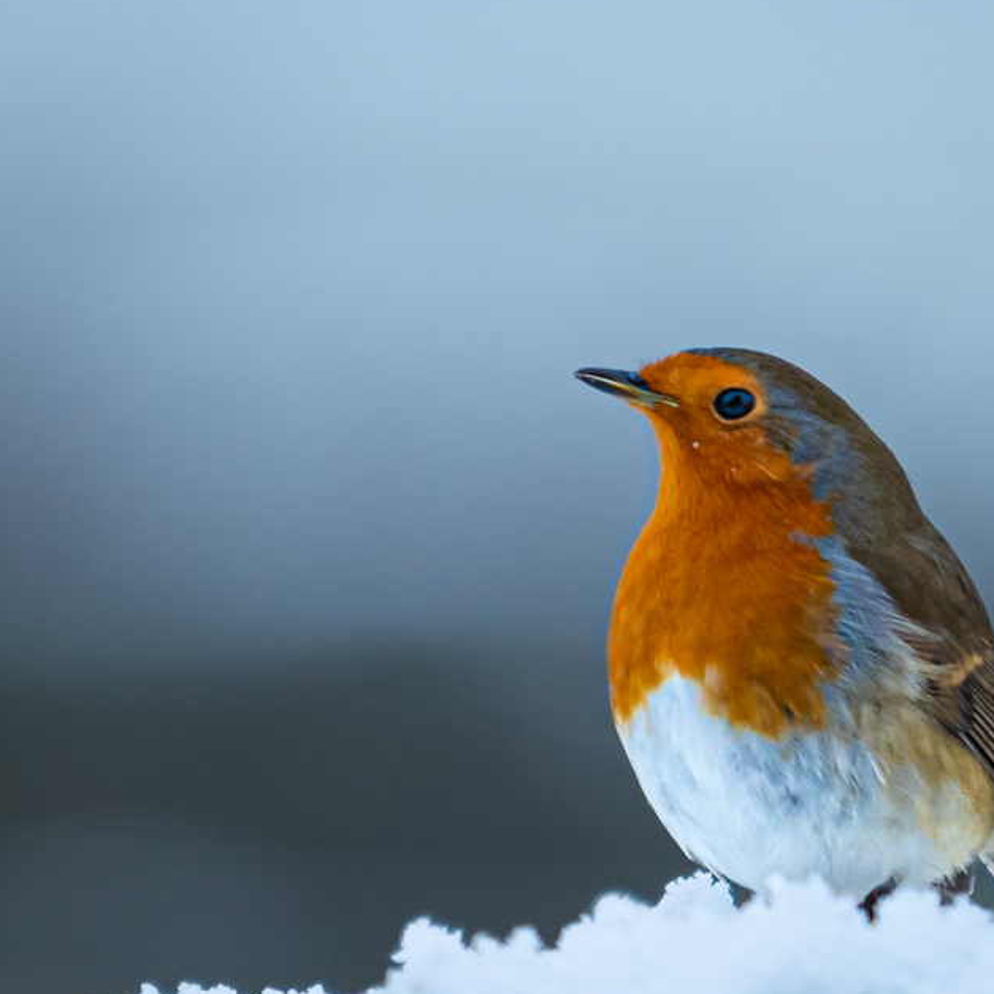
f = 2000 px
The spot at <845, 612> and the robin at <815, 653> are 0.3 inches apart.
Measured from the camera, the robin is 11.6 inches away.
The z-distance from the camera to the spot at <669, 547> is 12.0 inches.
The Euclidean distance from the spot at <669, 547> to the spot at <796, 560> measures 0.8 inches.
